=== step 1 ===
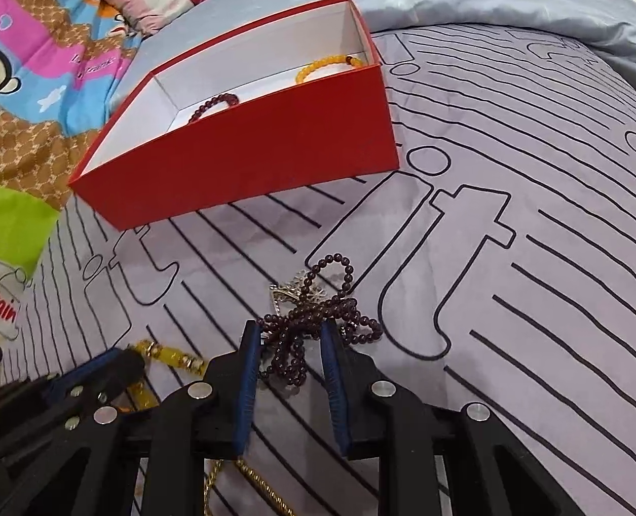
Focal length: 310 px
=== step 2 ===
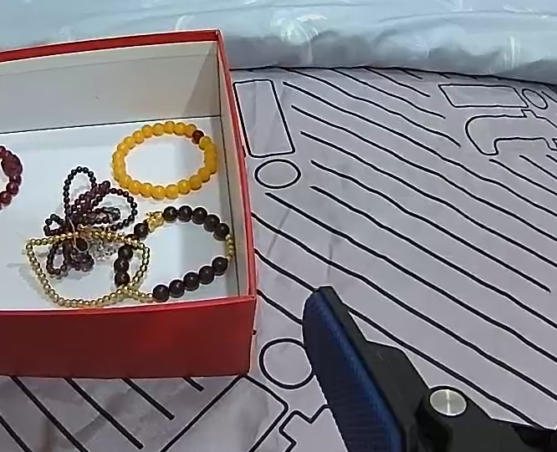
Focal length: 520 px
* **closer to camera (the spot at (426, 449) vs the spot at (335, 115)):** The spot at (426, 449)
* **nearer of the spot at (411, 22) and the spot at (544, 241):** The spot at (544, 241)
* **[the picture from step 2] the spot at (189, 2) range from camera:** 37 centimeters
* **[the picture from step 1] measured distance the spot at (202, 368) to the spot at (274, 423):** 5 centimeters
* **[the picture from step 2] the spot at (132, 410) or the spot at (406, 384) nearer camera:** The spot at (406, 384)
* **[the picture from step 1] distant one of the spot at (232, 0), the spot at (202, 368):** The spot at (232, 0)
